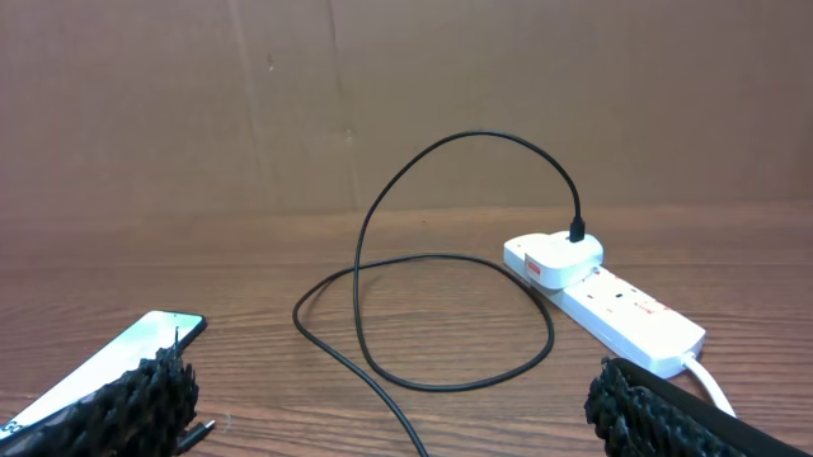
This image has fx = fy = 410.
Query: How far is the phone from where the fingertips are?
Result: Approximately 0.397 m.
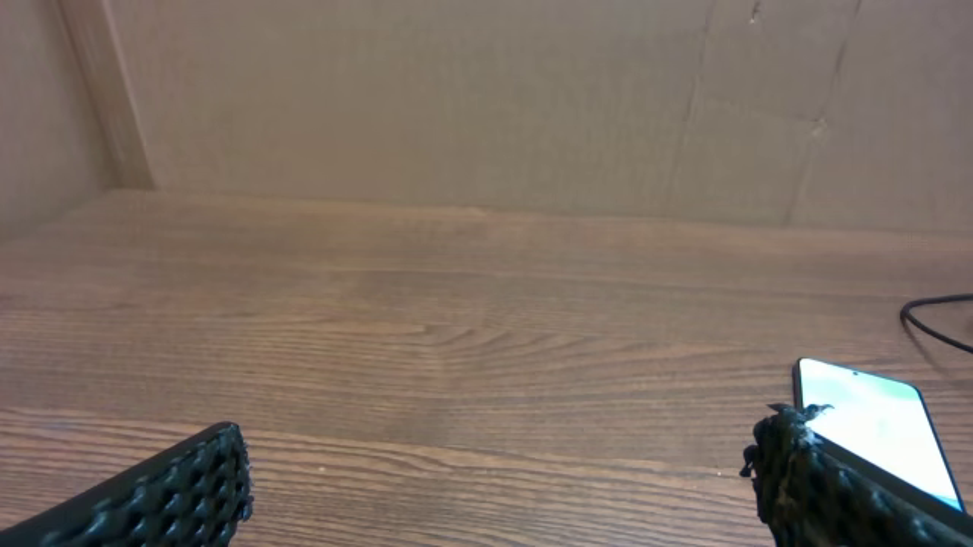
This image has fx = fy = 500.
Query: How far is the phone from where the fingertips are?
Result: Approximately 0.339 m.
